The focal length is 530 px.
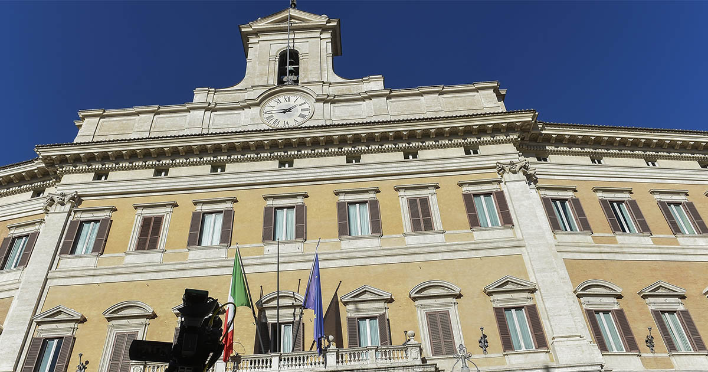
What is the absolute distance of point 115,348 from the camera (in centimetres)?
1580

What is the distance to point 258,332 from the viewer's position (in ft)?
48.5

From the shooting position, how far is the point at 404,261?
17.2 m

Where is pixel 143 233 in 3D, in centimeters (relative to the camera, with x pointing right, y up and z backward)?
(-738, -166, -1855)

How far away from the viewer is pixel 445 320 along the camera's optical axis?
624 inches

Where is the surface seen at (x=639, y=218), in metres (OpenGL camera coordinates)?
(10.33, -1.19, -19.19)

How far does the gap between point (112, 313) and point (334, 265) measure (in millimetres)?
7033

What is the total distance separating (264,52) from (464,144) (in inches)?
416

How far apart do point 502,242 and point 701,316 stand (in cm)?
647

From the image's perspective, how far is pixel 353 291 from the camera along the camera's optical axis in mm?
16500

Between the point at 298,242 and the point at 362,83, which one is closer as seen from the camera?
the point at 298,242

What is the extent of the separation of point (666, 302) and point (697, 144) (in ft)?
27.0

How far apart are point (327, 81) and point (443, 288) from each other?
1076 cm

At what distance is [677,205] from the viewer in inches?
789

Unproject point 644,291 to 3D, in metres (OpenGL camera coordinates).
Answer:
(9.31, -3.39, -16.97)

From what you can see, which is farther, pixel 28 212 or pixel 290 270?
pixel 28 212

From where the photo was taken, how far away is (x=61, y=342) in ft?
52.9

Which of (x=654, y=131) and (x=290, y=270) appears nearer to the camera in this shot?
(x=290, y=270)

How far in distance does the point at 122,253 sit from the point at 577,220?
1595 cm

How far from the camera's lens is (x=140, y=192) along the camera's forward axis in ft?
64.6

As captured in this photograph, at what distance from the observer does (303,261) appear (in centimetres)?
1738
